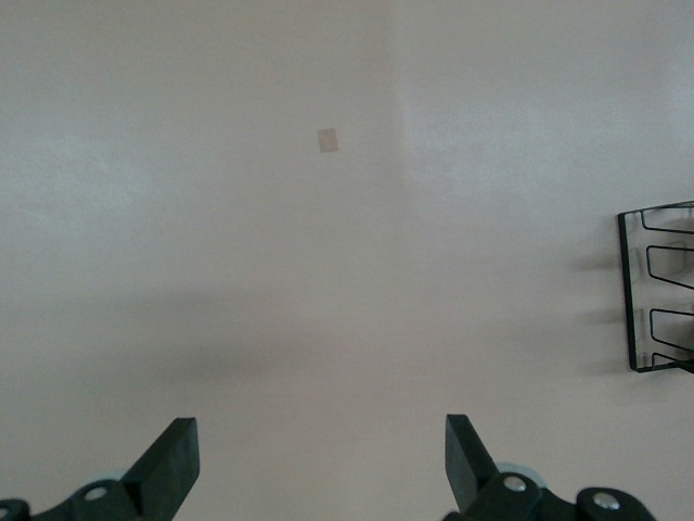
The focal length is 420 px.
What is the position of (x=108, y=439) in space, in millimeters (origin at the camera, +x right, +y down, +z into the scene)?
(-341, 245, 588)

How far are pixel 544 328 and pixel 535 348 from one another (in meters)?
0.032

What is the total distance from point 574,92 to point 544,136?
6.7 cm

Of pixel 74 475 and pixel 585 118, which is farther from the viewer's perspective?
pixel 74 475

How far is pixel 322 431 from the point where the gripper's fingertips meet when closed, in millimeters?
463

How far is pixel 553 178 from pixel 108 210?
1.947ft

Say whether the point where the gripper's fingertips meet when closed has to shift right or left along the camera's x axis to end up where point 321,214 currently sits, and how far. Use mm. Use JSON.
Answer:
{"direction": "left", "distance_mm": 28}

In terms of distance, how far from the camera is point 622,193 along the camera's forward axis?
563 mm

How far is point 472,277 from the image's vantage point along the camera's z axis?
57.2 cm

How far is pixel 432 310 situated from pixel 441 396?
0.407 feet

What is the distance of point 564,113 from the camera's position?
550 mm

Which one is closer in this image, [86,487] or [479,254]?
[86,487]

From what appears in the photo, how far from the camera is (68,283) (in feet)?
1.847

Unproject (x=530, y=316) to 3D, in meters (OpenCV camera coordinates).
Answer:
(0.250, 0.071, 0.580)

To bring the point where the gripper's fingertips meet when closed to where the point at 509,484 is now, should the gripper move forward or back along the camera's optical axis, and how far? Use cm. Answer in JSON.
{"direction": "back", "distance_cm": 6.1}

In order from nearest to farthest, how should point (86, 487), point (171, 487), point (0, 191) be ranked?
point (86, 487) < point (171, 487) < point (0, 191)

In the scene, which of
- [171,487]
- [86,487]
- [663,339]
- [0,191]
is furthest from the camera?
[663,339]

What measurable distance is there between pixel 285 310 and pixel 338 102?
11.17 inches

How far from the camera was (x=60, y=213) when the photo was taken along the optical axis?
552 mm

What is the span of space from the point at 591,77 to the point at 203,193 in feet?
1.745

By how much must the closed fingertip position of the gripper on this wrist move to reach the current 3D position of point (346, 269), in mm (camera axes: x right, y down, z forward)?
(5, -56, 403)

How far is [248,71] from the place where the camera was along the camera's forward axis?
1.761ft

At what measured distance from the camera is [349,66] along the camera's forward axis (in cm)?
53.8

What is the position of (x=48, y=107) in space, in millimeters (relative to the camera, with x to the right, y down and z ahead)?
(-390, -203, 537)

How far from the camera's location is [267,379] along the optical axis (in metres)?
0.583

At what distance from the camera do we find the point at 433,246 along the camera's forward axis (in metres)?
0.567
